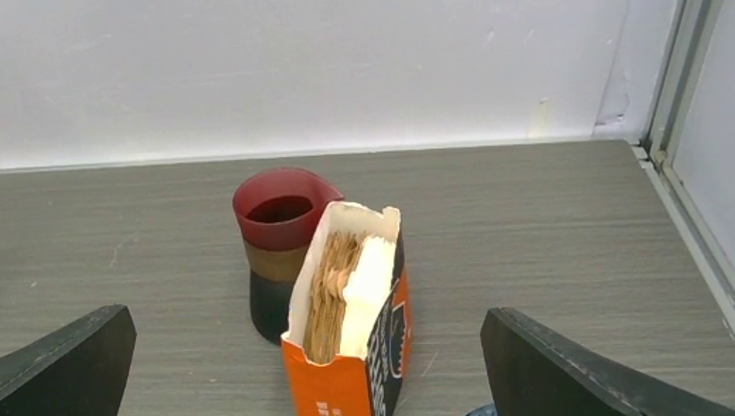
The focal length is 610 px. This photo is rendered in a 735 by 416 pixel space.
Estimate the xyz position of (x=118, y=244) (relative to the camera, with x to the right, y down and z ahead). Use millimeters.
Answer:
(-269, 39, 638)

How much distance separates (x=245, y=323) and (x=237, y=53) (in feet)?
1.08

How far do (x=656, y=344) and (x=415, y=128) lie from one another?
1.231ft

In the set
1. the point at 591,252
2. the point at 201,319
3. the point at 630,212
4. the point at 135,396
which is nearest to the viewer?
the point at 135,396

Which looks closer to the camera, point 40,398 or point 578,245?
point 40,398

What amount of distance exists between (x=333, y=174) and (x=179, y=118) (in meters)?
0.21

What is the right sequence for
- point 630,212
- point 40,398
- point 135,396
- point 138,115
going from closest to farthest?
1. point 40,398
2. point 135,396
3. point 630,212
4. point 138,115

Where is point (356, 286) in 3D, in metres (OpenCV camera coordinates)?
(-0.008, 0.051, 0.397)

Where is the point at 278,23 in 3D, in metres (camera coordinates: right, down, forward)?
(-0.100, -0.203, 0.684)

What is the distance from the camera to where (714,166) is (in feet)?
2.13

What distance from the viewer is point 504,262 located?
57.9cm

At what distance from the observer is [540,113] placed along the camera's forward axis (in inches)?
29.42

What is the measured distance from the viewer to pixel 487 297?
0.55 meters

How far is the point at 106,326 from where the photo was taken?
0.419 ft

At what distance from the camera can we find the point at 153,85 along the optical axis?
0.73 metres

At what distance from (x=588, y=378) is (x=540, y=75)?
0.66m

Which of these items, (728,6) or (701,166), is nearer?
(728,6)

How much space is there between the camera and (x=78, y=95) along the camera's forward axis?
2.418 ft

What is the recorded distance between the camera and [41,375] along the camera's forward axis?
0.315 ft

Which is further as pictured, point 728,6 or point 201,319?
point 728,6

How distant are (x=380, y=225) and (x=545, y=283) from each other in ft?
0.66

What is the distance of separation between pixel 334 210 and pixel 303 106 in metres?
0.33

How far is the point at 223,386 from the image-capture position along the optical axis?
485 millimetres
